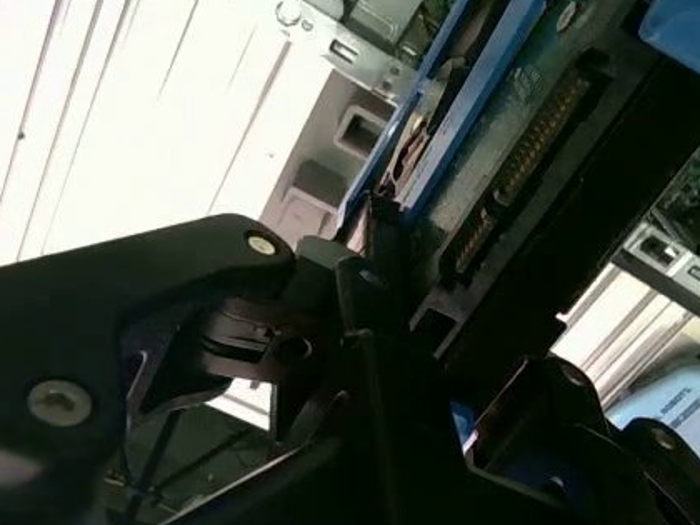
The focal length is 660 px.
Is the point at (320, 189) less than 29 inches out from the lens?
yes
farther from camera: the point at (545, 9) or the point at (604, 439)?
the point at (545, 9)
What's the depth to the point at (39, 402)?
2.7 inches
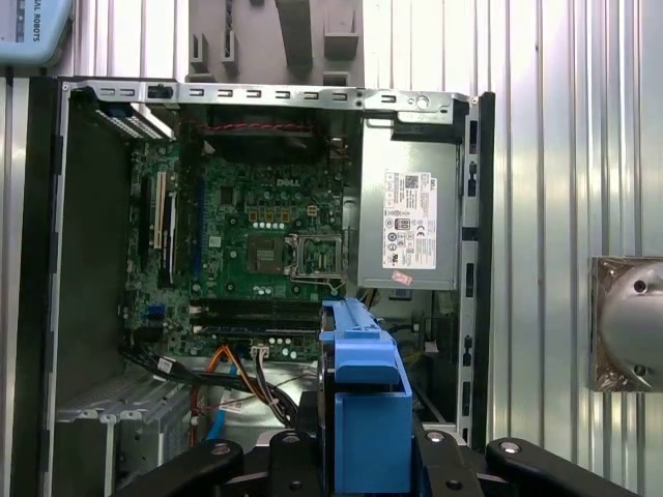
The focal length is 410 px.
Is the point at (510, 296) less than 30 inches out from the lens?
yes
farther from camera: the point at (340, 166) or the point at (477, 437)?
the point at (340, 166)
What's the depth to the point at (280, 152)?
14.8 inches
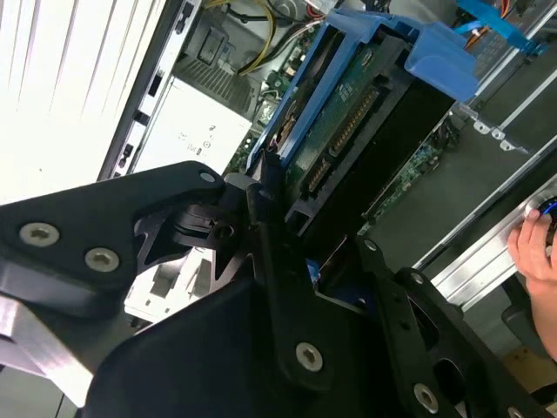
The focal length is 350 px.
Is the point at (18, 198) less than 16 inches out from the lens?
no
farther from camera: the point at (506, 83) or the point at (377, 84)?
the point at (506, 83)
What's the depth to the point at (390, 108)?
3.9 inches
